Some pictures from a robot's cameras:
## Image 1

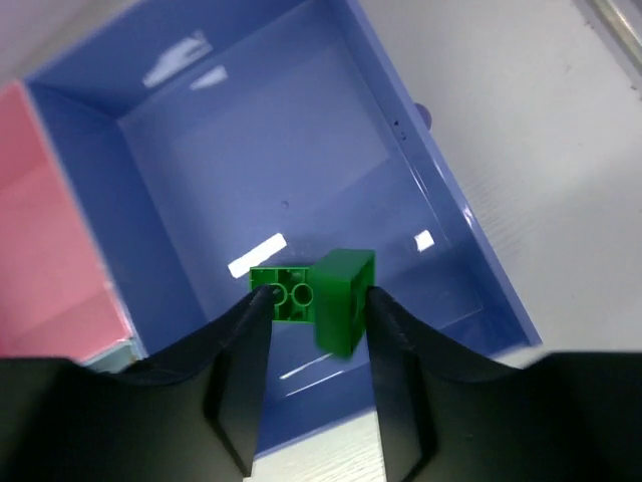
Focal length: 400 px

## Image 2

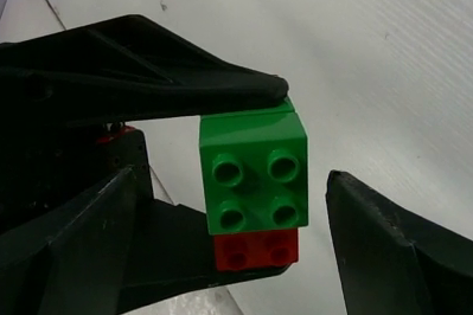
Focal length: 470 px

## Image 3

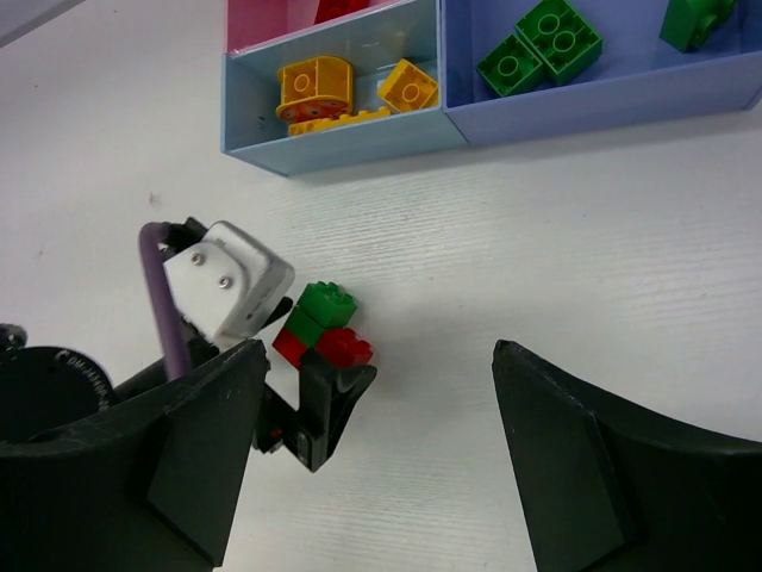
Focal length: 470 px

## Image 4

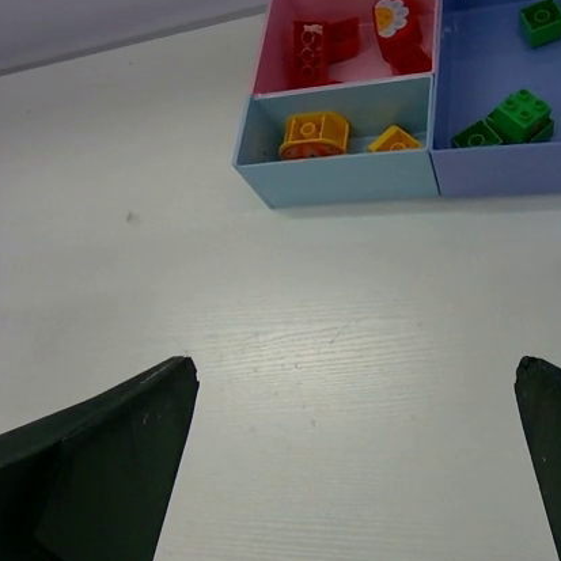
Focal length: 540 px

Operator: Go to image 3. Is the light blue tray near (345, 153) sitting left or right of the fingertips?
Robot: Left.
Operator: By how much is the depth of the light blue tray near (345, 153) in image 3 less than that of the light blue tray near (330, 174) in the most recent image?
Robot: 100 millimeters.
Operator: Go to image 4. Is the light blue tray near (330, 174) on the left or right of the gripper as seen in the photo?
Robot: Left.
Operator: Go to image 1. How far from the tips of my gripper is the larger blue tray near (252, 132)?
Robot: 145 millimeters.
